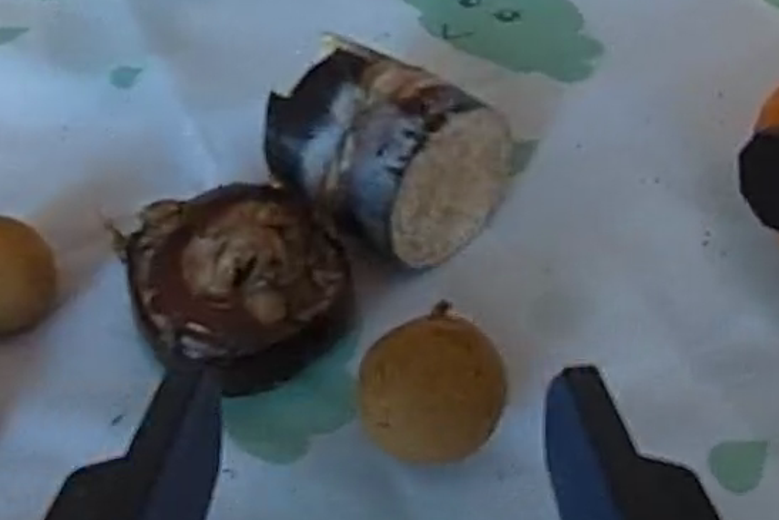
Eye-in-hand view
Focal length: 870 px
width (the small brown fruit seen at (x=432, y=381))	1 inch.
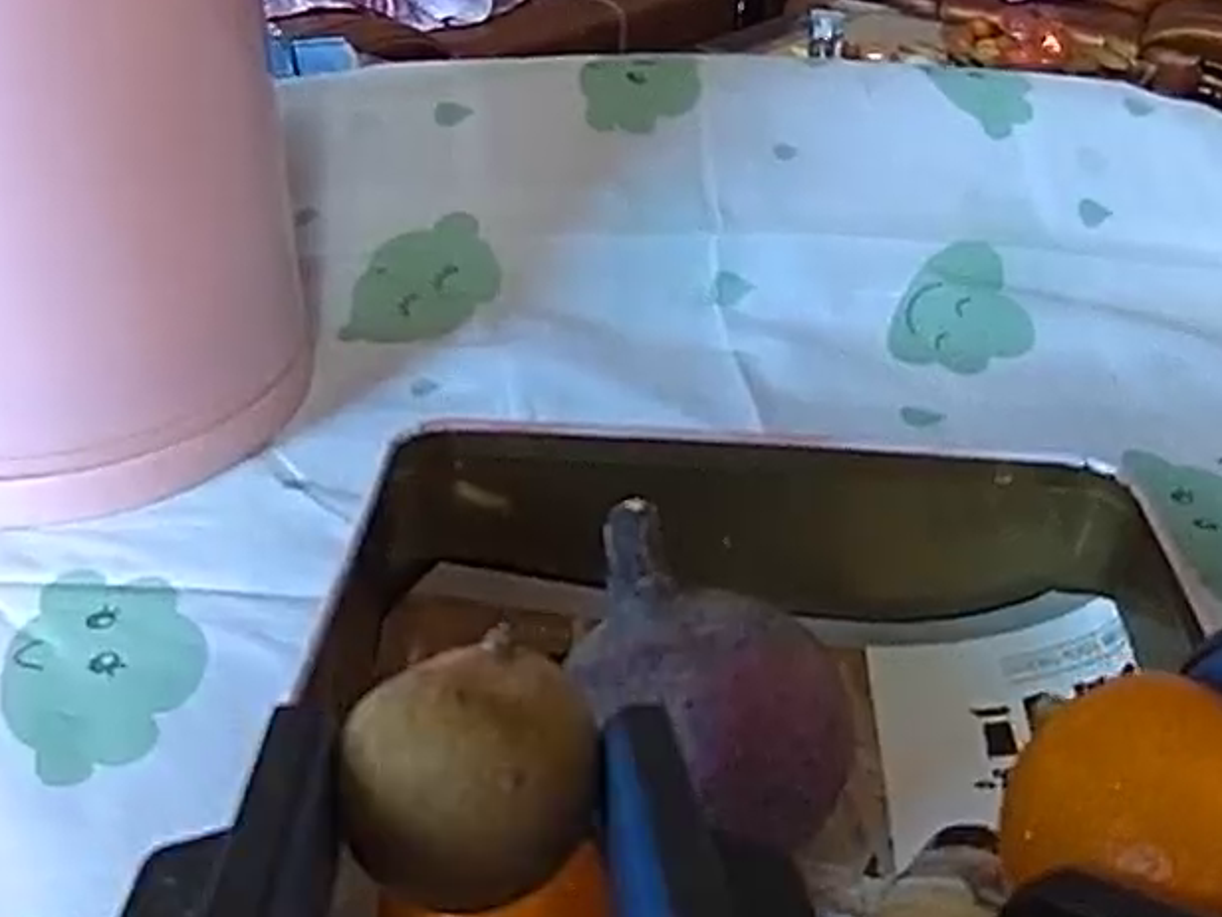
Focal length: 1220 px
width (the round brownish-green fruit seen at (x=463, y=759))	1 inch.
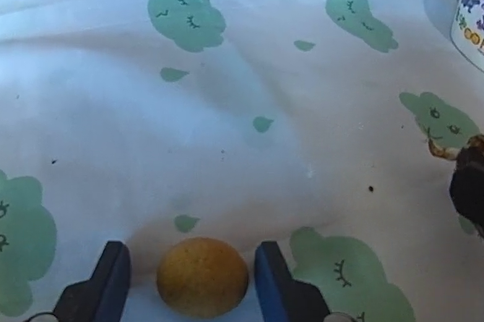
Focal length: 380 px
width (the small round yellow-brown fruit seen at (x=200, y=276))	1 inch.
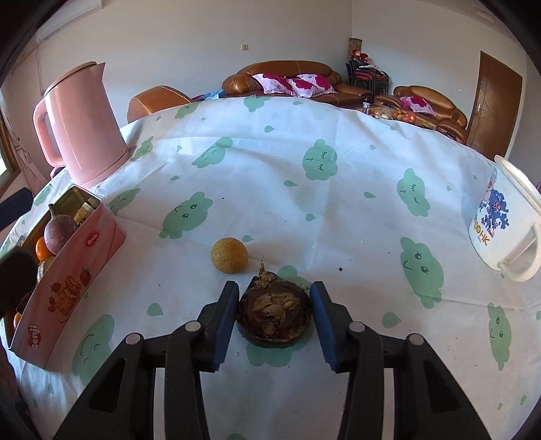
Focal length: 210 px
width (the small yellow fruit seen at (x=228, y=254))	1 inch.
